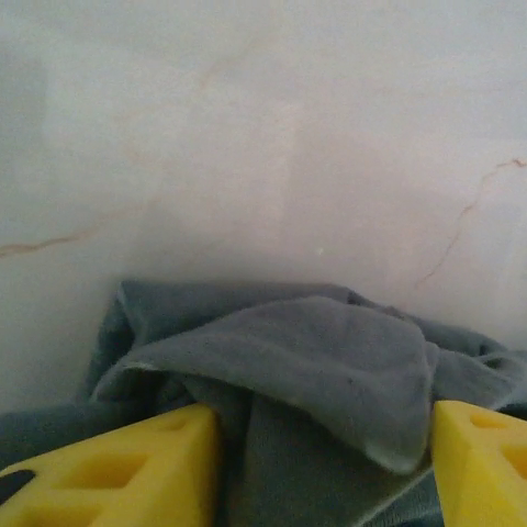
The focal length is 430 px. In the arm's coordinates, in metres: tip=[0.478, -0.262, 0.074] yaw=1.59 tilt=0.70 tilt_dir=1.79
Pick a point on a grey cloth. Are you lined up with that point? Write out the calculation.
Grey cloth: pixel (322, 379)
Where the gripper would land if lowered straight down: (328, 423)
Gap right in the image ~ -0.002 m
Gap up in the image ~ 0.012 m
Image right, in the arm's axes = (cos(yaw), sin(yaw)) = (cos(1.59), sin(1.59)) = (-0.019, 1.000)
Image up, in the arm's axes = (-sin(yaw), cos(yaw)) = (-1.000, -0.019)
Move = gap right * image right + gap up * image up = -0.002 * (-0.019, 1.000) + 0.012 * (-1.000, -0.019) = (-0.012, -0.002) m
Target = tip + move = (0.478, -0.262) + (-0.012, -0.002) = (0.466, -0.264) m
Distance to move = sqrt((-0.012)**2 + (-0.002)**2) = 0.012 m
Lined up (within 0.02 m)? 0.012 < 0.02, so yes
